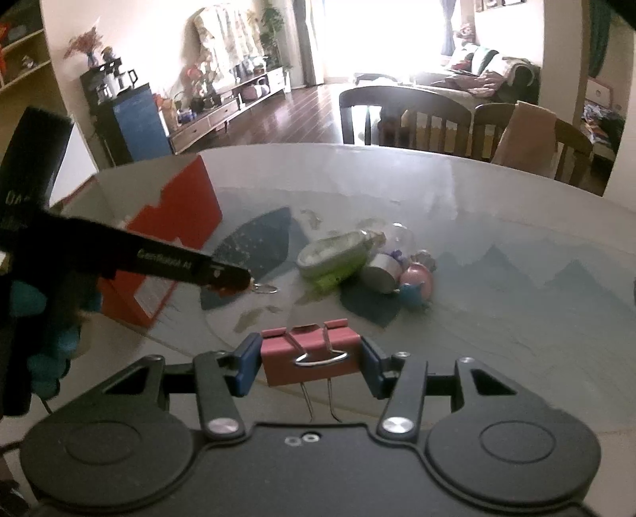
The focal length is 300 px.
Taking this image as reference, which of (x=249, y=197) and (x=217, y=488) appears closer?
(x=217, y=488)

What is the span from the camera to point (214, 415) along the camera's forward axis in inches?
2.38

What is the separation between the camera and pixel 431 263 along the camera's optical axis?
0.972ft

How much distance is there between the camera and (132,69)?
1641mm

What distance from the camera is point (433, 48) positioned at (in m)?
3.244

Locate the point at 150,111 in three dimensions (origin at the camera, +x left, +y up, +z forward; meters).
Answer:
(1.306, 1.310, 1.893)

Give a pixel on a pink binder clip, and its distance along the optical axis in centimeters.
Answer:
[308,356], 12.4 centimeters

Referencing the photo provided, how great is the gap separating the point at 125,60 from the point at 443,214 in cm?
293.6

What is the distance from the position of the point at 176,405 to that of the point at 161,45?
10.884ft

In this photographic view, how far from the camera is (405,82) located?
8.007 ft

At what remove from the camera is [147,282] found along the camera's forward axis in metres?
0.296

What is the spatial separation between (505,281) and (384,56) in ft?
15.614

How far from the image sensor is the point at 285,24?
3327 millimetres

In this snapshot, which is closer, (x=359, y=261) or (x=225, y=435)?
(x=225, y=435)

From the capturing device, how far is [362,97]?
0.870m

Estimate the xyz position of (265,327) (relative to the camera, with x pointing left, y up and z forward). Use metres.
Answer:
(0.047, -0.054, 0.292)

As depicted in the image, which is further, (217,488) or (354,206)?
(354,206)

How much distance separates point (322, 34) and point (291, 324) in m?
5.122
